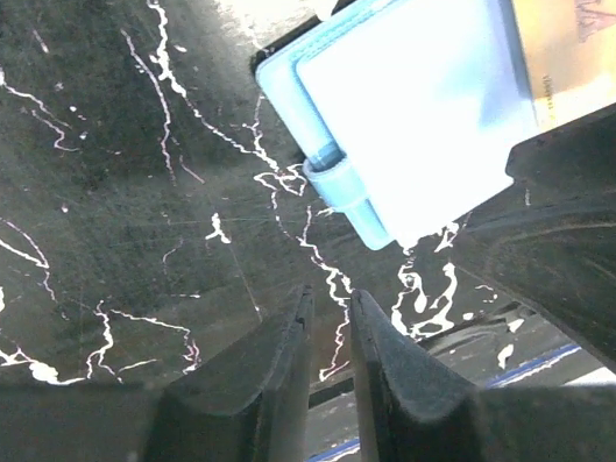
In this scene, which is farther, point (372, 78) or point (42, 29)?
point (372, 78)

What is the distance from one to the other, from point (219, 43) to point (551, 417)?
0.488ft

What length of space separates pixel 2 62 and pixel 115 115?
0.032 meters

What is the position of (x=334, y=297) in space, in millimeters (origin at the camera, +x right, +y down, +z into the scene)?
(13, 33, 248)

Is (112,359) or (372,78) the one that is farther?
(112,359)

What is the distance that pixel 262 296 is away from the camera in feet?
0.760

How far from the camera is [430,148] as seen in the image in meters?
0.193

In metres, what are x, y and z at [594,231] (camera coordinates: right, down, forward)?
(0.067, 0.000, 0.113)

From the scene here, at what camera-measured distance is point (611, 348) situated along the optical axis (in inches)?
4.78

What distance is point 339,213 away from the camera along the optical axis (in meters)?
0.214

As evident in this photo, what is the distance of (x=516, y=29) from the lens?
171 mm

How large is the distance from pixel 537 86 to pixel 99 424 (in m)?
0.199

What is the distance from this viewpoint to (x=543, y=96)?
0.193 m

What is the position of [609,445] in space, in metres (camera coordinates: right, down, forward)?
(0.019, 0.013, 0.030)

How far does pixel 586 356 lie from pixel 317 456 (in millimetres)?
224

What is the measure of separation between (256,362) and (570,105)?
0.582ft

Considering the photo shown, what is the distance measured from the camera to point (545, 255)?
12.4 cm

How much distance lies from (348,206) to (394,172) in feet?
0.072

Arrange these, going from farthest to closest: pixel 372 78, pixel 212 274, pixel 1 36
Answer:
pixel 212 274, pixel 372 78, pixel 1 36

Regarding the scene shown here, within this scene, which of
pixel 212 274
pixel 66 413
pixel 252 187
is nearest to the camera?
pixel 66 413

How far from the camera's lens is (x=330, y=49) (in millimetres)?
154

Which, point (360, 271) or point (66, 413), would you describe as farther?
point (360, 271)

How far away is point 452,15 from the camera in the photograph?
16.1 cm
